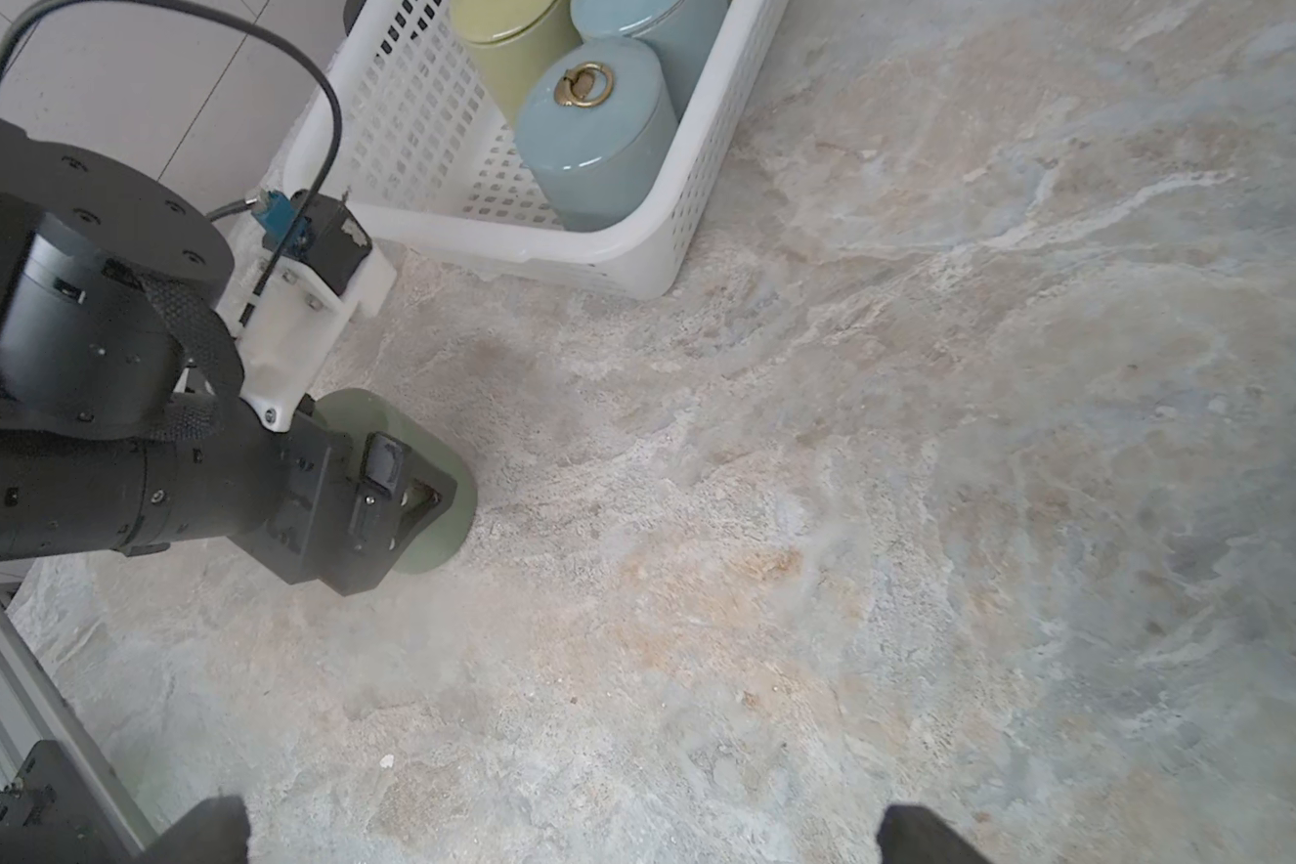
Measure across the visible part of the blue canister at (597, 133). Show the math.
True span ≈ 7.6 cm
Endpoints: (532, 174), (665, 92)
Span in the image = √((665 − 532)² + (174 − 92)²) = 156 px
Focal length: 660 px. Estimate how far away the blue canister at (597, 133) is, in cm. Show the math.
Distance = focal length × true span / span in the image = 660 × 7.6 / 156 = 32.2 cm
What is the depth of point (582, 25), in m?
0.368
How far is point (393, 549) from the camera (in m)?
0.338
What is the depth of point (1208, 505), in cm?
25.7
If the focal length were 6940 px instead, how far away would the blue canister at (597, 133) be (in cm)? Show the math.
Distance = focal length × true span / span in the image = 6940 × 7.6 / 156 = 338.1 cm
